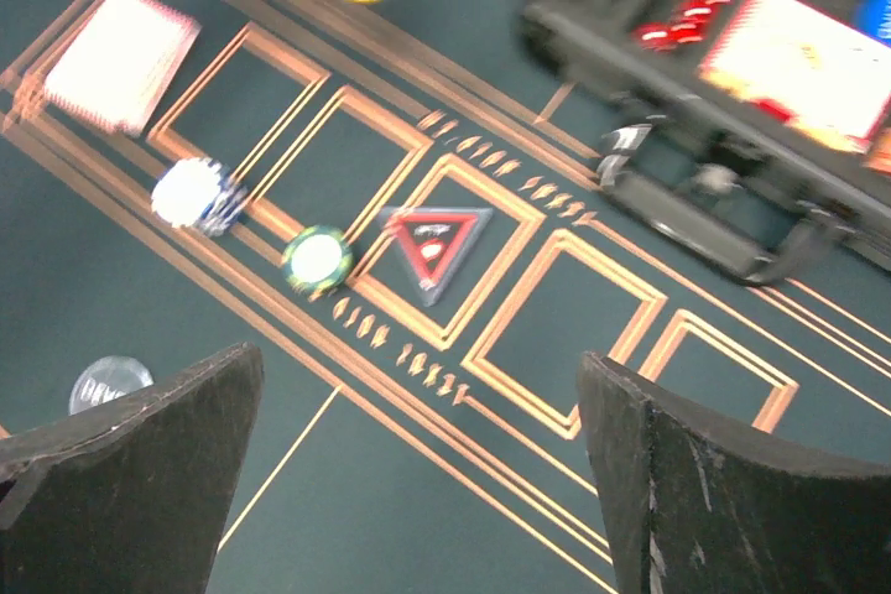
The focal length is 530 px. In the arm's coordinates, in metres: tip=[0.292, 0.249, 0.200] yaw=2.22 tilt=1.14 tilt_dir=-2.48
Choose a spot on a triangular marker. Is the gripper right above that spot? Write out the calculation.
Triangular marker: pixel (433, 234)
Where the gripper would land: (440, 401)
Error right in the picture ≈ -0.003 m
Error up in the picture ≈ 0.103 m
Picture right, in the arm's axes = (cos(yaw), sin(yaw)) = (cos(2.22), sin(2.22)) = (-0.605, 0.797)
Picture up, in the arm's axes = (-sin(yaw), cos(yaw)) = (-0.797, -0.605)
Move = error right × picture right + error up × picture up = -0.003 × (-0.605, 0.797) + 0.103 × (-0.797, -0.605) = (-0.080, -0.065) m
Target = tip + move = (0.292, 0.249) + (-0.080, -0.065) = (0.212, 0.184) m
Distance to move = √((-0.080)² + (-0.065)²) = 0.103 m
Lined up (within 0.02 m)? 0.103 ≥ 0.02, so no
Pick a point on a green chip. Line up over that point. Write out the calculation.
Green chip: pixel (317, 256)
Where the gripper would land: (440, 401)
Error right in the picture ≈ -0.075 m
Error up in the picture ≈ 0.085 m
Picture right, in the arm's axes = (cos(yaw), sin(yaw)) = (cos(2.22), sin(2.22)) = (-0.605, 0.797)
Picture up, in the arm's axes = (-sin(yaw), cos(yaw)) = (-0.797, -0.605)
Move = error right × picture right + error up × picture up = -0.075 × (-0.605, 0.797) + 0.085 × (-0.797, -0.605) = (-0.022, -0.111) m
Target = tip + move = (0.292, 0.249) + (-0.022, -0.111) = (0.270, 0.138) m
Distance to move = √((-0.022)² + (-0.111)²) = 0.113 m
Already lined up (within 0.02 m)? 0.113 ≥ 0.02, so no
